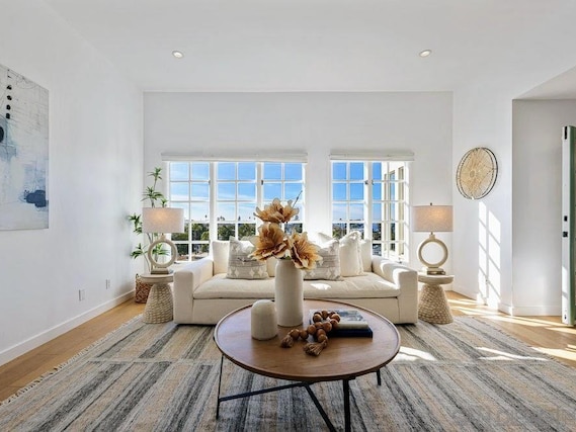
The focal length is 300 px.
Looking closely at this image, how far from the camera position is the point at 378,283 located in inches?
120

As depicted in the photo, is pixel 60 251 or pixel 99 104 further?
pixel 99 104

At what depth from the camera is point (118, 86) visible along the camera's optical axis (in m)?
3.75

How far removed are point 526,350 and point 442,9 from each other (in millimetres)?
2944

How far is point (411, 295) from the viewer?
2.95 metres

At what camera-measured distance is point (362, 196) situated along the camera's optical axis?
446 cm

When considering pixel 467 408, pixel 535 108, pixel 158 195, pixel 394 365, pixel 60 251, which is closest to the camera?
pixel 467 408

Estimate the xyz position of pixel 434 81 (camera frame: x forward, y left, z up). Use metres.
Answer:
(4.02, -1.93, 1.77)

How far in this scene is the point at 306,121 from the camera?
432 cm

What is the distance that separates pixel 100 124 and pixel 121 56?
2.67 feet

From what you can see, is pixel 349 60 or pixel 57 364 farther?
pixel 349 60

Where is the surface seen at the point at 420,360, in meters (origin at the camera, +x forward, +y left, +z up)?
(2.28, -0.99, -1.08)

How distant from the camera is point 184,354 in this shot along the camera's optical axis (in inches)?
93.2

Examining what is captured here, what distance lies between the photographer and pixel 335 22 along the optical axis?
9.20ft

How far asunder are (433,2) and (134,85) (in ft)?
12.0

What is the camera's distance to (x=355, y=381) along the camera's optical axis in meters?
1.97

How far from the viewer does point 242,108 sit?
14.1 ft

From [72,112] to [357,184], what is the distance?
11.6 feet

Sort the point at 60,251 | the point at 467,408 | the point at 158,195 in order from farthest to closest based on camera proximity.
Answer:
the point at 158,195 → the point at 60,251 → the point at 467,408

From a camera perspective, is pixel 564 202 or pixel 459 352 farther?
pixel 564 202

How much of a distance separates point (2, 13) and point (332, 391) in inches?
139

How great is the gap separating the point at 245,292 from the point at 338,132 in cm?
267

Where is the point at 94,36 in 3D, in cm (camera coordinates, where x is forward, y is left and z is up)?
(304, 196, 182)
